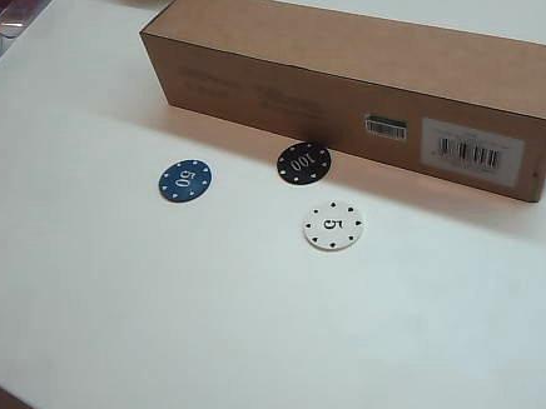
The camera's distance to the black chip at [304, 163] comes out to 40 centimetres.
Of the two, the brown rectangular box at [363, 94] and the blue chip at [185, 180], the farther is the blue chip.
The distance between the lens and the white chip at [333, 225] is 36 centimetres.
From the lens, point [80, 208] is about 42 centimetres away.
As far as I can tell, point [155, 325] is 34 centimetres from the camera.
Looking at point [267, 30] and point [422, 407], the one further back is point [267, 30].
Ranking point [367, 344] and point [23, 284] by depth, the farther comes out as point [23, 284].
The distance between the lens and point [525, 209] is 35 centimetres.
